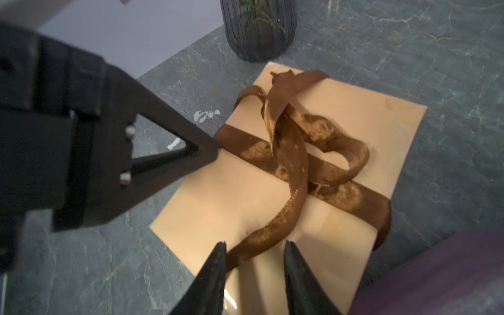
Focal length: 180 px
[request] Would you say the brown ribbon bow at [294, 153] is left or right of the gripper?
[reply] Easy: right.
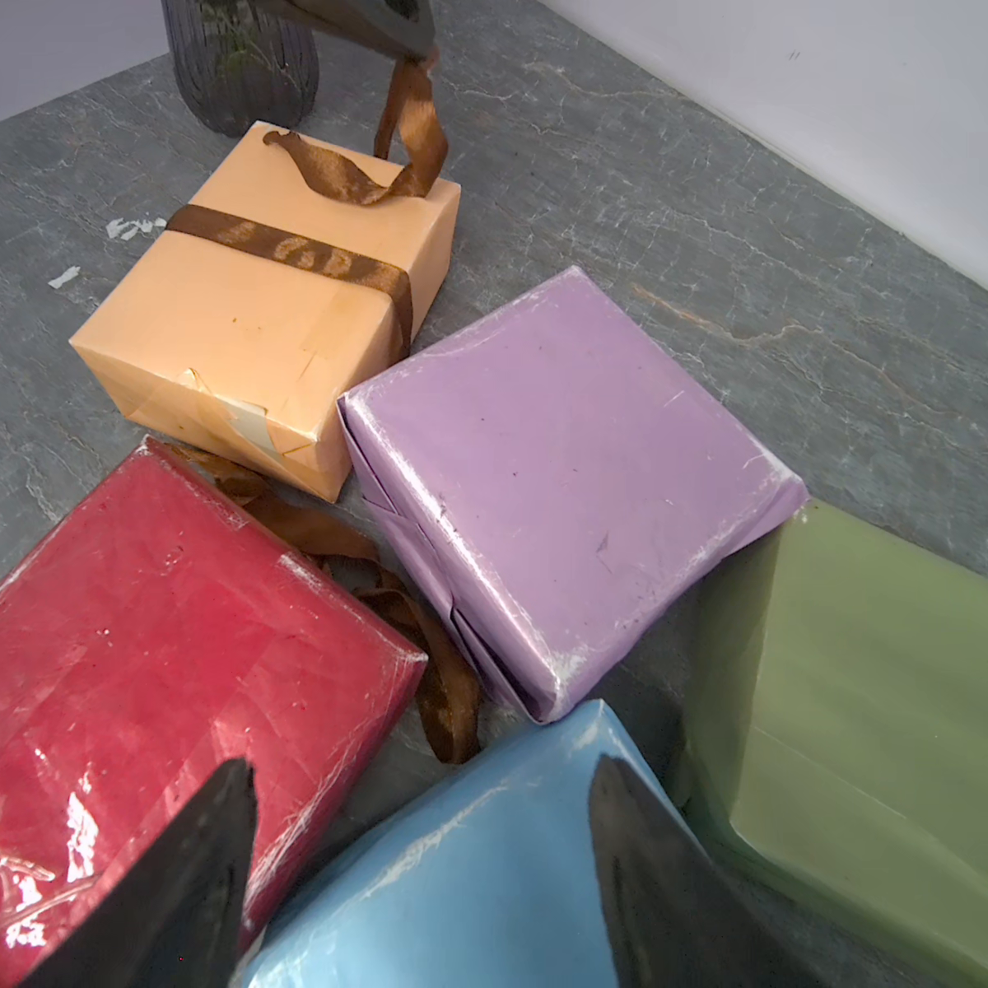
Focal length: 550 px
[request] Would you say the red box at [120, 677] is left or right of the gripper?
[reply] Easy: left.
